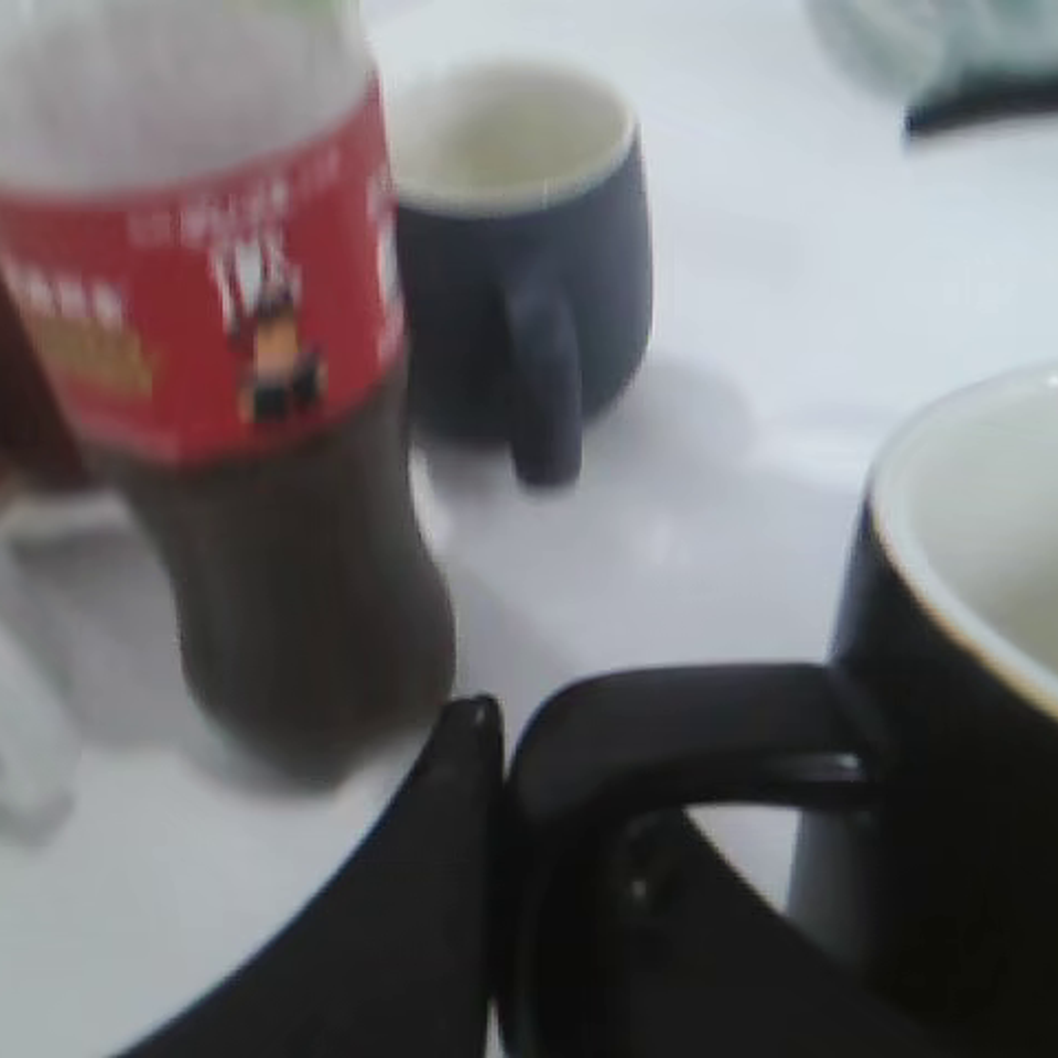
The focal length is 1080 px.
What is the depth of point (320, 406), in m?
0.172
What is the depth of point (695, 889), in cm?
8.1
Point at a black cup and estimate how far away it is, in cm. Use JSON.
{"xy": [516, 155], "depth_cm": 33.1}
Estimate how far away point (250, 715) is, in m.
0.230
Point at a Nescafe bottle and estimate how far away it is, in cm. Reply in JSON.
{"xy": [168, 164], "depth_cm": 14.5}
